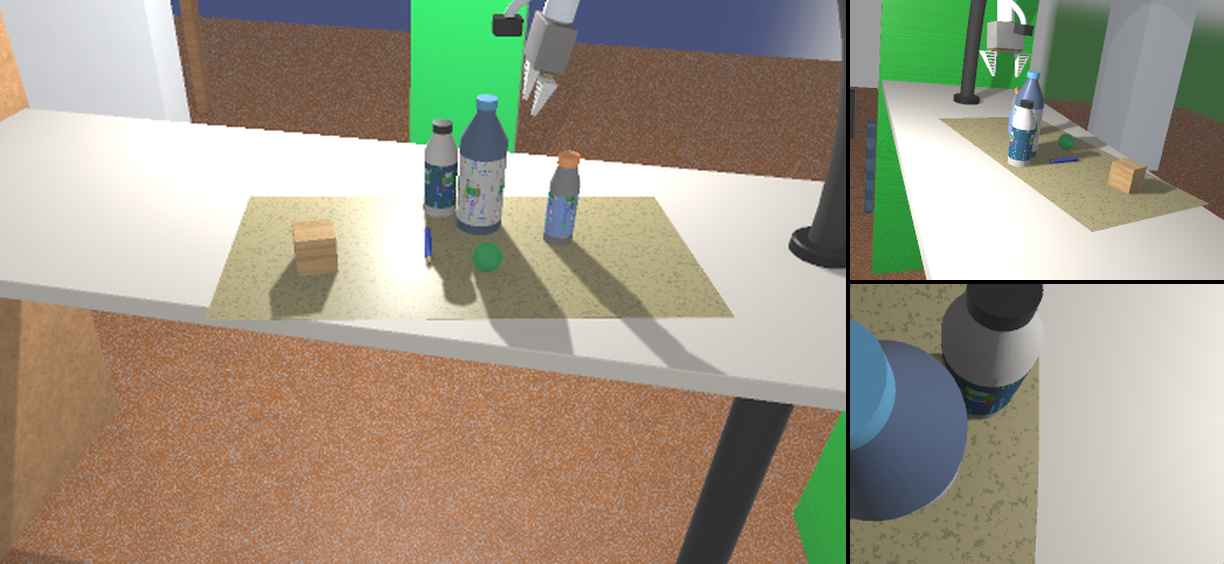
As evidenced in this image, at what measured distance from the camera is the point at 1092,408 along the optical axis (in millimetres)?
300

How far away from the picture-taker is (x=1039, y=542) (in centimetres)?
27.2

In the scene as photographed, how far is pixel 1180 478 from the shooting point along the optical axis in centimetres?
30.8

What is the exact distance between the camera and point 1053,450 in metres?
0.287

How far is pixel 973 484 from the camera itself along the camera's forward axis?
0.880 ft
